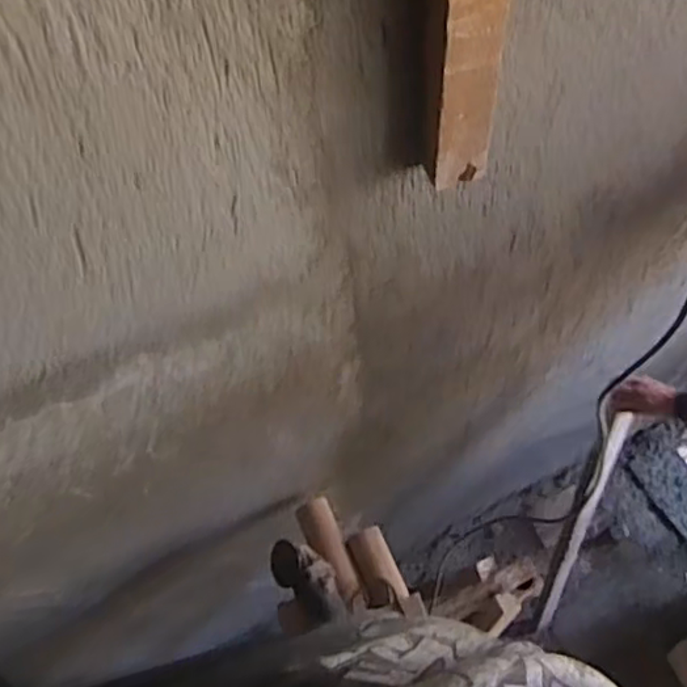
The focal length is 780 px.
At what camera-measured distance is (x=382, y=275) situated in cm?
99.8

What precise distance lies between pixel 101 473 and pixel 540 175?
73.8 centimetres

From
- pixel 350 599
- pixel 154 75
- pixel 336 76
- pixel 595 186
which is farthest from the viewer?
pixel 350 599

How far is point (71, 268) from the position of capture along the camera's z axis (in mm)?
734

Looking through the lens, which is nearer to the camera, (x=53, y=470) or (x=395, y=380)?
(x=53, y=470)

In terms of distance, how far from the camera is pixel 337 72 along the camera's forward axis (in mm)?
664

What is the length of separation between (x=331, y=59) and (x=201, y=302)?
33.2 centimetres

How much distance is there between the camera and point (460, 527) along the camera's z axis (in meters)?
2.705

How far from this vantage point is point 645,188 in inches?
44.10

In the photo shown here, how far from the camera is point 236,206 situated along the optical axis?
761mm

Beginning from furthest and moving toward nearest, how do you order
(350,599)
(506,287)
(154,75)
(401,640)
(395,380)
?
(350,599), (395,380), (506,287), (154,75), (401,640)

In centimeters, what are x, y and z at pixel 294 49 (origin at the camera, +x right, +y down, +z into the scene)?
(-3.9, -23.6, 62.2)

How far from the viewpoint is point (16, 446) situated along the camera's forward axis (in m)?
0.979

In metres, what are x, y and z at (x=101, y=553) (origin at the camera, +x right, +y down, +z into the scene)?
(-0.444, 0.386, 1.470)

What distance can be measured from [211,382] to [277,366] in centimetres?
9.8

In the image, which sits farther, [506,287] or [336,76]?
[506,287]

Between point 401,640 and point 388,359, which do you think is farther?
point 388,359

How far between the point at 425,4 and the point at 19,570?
3.816 feet

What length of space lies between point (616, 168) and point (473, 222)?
223mm

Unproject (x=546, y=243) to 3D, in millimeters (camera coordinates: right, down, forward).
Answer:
(295, -146, 1123)

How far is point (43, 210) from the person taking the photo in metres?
0.661

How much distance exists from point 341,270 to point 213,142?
0.307 meters

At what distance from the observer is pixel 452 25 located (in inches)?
24.19
